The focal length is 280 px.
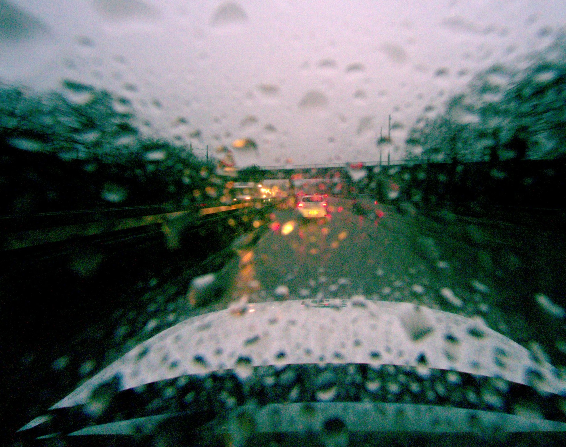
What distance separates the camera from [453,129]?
76.9 feet

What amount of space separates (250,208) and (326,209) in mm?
4110

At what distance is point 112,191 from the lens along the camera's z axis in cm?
3087

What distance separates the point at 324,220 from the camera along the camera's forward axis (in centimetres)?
1459

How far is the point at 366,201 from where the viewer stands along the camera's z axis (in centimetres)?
2061

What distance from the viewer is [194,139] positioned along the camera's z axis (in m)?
12.1

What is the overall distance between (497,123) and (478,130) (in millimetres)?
1550

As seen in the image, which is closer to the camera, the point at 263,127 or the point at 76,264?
the point at 76,264

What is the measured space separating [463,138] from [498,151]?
3.35 metres

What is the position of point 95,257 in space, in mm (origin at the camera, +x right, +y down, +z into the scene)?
(-2856, 494, 4854)

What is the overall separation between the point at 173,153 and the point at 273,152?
4.12 m

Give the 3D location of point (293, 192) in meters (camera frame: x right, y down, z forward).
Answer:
(0.64, -1.61, 14.68)

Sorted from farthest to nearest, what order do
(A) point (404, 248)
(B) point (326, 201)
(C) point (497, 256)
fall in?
(B) point (326, 201) > (A) point (404, 248) > (C) point (497, 256)

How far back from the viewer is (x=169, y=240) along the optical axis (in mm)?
8331

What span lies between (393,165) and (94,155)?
4011cm

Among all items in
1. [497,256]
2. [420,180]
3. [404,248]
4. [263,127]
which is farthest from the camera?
[420,180]

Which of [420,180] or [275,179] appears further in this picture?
[420,180]

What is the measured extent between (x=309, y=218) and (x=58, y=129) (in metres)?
24.4

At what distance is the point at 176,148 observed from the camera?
11258 mm

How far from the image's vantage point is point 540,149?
1055 centimetres

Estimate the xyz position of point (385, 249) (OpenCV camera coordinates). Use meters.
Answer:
(2.79, 0.71, 7.36)

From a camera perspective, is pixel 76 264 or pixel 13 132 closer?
pixel 76 264

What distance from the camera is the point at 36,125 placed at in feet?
79.7
